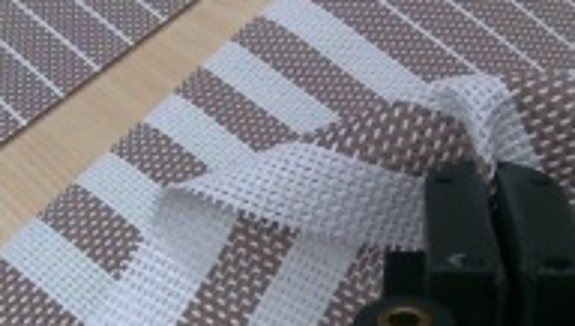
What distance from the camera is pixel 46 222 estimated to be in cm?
18.5

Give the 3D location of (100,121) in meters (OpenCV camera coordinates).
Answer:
(-0.053, -0.012, 0.204)

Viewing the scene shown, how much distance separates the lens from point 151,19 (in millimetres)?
220

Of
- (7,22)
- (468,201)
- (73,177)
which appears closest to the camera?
(468,201)

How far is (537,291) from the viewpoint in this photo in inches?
2.66

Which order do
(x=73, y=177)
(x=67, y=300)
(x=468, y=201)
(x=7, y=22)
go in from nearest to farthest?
(x=468, y=201), (x=67, y=300), (x=73, y=177), (x=7, y=22)

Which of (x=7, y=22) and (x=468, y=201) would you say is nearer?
(x=468, y=201)

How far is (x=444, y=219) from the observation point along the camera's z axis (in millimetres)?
83

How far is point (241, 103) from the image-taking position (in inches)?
7.68

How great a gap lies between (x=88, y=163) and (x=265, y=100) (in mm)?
52

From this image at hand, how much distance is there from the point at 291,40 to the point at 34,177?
8.2cm

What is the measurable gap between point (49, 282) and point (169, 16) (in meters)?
0.091

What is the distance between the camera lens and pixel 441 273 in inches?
2.84

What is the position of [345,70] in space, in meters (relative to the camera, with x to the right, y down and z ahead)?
(0.018, -0.028, 0.195)

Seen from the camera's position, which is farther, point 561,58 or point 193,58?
point 193,58

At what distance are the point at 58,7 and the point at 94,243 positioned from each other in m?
0.090

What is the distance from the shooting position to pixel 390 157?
0.116 m

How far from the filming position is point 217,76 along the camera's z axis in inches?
7.93

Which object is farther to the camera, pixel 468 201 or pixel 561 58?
pixel 561 58

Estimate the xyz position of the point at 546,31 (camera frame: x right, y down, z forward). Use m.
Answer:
(0.081, -0.042, 0.194)

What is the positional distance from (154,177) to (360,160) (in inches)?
3.34

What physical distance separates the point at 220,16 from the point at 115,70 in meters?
0.036

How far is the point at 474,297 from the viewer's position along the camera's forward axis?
7.2 centimetres
